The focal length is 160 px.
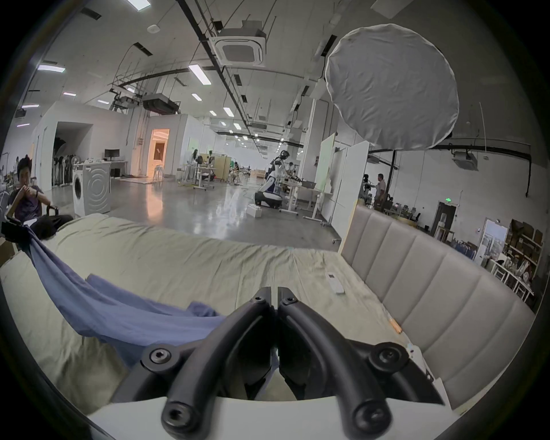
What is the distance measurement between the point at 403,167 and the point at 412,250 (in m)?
8.908

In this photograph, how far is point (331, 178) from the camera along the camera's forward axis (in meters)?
3.805

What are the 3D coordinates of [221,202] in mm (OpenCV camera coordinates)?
(-1360, -460, 3965)

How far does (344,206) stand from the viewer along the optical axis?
2.874 m

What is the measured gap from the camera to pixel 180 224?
221.4 cm

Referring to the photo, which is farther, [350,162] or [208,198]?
[208,198]

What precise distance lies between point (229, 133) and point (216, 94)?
1933mm

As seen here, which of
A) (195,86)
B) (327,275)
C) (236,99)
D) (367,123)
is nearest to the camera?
(327,275)

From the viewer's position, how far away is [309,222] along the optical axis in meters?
3.625

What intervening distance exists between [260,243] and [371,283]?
1598mm

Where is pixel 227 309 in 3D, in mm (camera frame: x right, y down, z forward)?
(-154, 290, 462)

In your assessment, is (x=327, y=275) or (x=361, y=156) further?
(x=361, y=156)

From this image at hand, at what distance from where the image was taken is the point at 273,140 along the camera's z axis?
6796 mm

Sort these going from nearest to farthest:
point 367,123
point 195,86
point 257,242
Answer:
point 367,123, point 257,242, point 195,86

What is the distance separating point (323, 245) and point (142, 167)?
309.22 inches

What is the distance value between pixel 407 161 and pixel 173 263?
9533 millimetres

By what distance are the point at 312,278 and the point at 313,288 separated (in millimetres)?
76

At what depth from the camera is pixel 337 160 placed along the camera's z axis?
3.610 metres

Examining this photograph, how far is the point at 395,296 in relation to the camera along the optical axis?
0.496 meters

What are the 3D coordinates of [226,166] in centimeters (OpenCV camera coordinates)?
(-214.1, -236.6, 664.5)

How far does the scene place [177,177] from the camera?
18.886 feet

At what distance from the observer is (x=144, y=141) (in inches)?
203.63

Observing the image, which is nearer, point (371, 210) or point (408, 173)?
point (371, 210)
